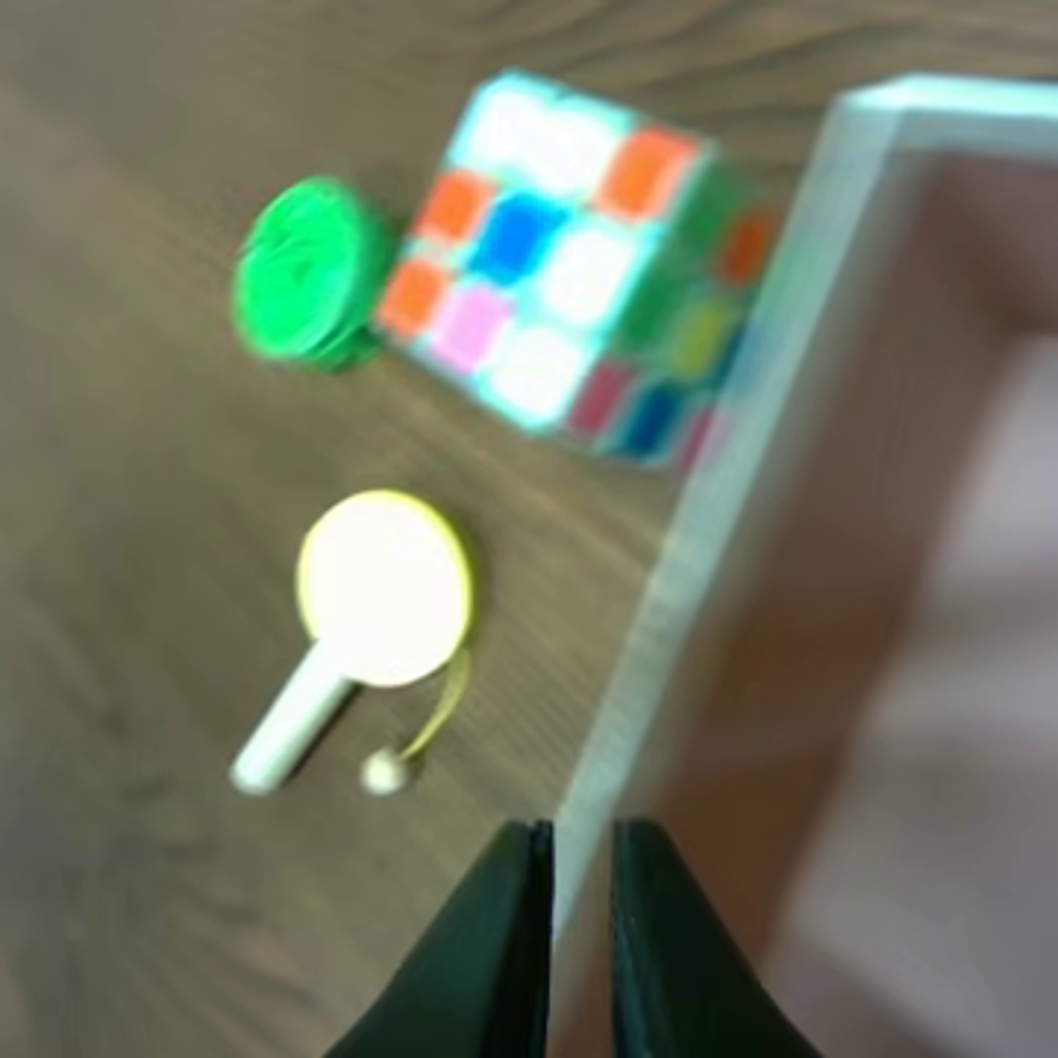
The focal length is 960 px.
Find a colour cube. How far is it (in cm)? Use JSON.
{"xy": [577, 274], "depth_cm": 17.2}
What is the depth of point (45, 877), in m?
0.353
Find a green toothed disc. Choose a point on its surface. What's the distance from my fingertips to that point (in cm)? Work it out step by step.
Where the fingertips would meet: pixel (562, 875), depth ≈ 9.5 cm
Green toothed disc: pixel (315, 260), depth ≈ 27.0 cm
Ahead = object depth - fingertip depth = 27.0 - 9.5 = 17.5 cm
Right of the fingertips ≈ -7.0 cm
Down from the fingertips ≈ -11.0 cm
Straight-line distance = sqrt(ahead^2 + right^2 + down^2) = sqrt(17.5^2 + (-7.0)^2 + (-11.0)^2) = 21.8 cm
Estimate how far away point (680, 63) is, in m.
0.235
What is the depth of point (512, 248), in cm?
18.2
